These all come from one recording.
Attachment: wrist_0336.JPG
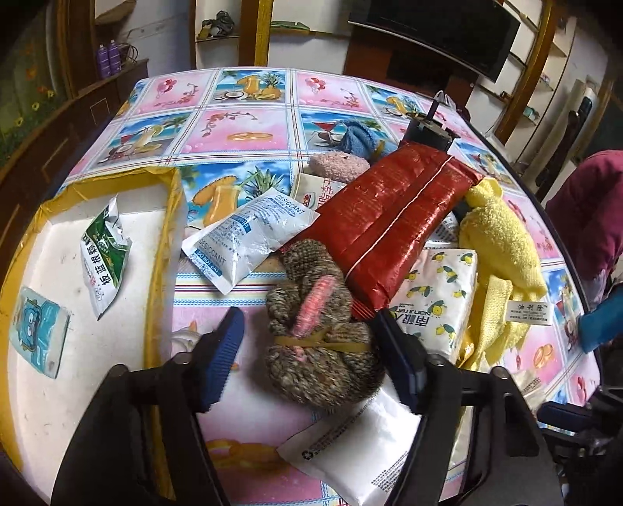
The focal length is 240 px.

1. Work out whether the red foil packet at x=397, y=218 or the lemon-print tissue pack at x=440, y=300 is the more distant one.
the red foil packet
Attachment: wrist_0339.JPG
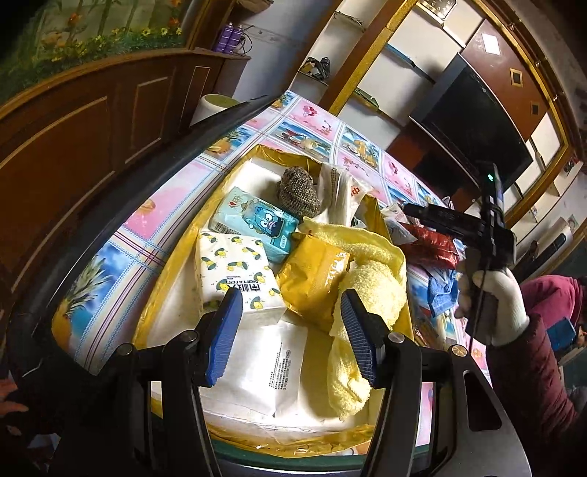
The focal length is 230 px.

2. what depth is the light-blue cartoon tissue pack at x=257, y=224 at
Looks like 0.204m.
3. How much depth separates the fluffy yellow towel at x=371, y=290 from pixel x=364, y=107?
1.229m farther.
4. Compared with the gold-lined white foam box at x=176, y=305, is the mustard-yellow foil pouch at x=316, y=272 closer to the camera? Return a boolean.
false
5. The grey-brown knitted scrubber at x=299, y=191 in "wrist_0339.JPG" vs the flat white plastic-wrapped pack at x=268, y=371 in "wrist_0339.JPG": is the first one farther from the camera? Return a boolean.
true
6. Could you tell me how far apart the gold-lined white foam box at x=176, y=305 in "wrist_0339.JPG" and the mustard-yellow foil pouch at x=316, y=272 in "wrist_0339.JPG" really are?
They're about 0.111m apart.
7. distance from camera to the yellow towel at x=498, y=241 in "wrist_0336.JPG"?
Looks like 0.118m.
